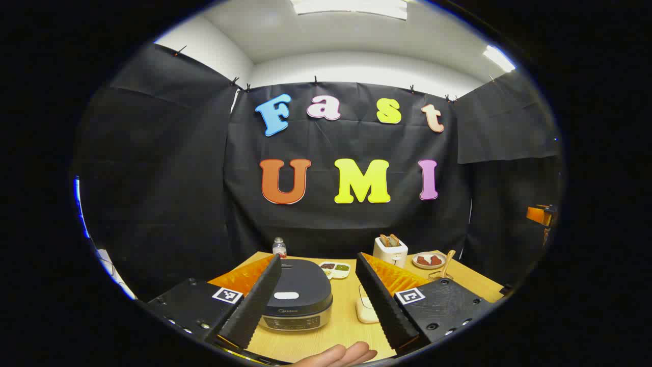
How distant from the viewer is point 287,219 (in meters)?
0.910

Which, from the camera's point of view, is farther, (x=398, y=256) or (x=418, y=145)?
(x=418, y=145)

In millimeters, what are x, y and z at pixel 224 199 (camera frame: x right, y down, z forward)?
(-629, 112, 895)

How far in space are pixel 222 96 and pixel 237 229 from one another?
1042 mm

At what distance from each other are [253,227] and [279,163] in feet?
1.542

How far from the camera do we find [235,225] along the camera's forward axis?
91.2 cm

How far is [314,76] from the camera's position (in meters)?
1.026

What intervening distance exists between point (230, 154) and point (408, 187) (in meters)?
1.143

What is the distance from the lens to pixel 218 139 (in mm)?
854

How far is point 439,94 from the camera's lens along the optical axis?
35.70 inches

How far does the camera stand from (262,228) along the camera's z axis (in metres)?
0.901

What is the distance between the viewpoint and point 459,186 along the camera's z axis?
0.790 m

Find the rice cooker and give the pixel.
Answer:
[298,295]

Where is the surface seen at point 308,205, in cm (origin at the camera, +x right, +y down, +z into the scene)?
(-8.2, 13.9, 91.6)

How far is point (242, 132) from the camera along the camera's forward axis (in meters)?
0.940

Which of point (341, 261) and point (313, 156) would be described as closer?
point (341, 261)

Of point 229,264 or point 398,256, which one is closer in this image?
point 398,256

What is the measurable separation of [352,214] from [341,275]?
1.346 feet
